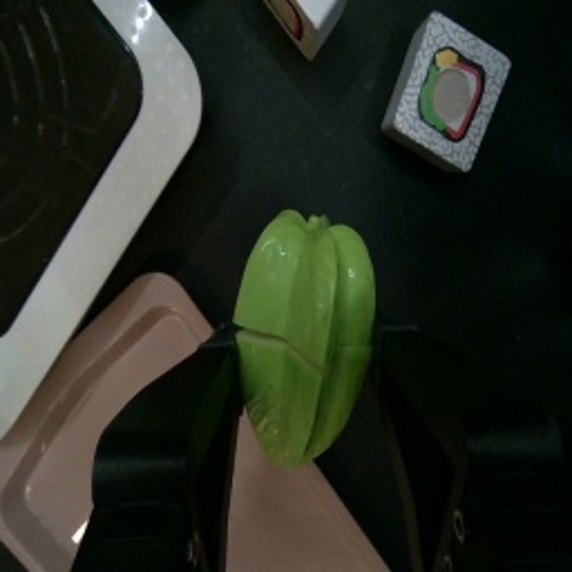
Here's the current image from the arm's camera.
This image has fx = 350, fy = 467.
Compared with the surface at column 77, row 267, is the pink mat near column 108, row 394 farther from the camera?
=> Yes
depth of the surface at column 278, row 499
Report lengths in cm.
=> Around 17.8 centimetres
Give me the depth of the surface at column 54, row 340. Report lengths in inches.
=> Around 5.9 inches
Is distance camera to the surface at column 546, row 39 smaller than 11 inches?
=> Yes
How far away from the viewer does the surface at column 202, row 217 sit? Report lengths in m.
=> Around 0.166 metres
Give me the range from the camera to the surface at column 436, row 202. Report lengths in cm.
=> Around 16.4 centimetres
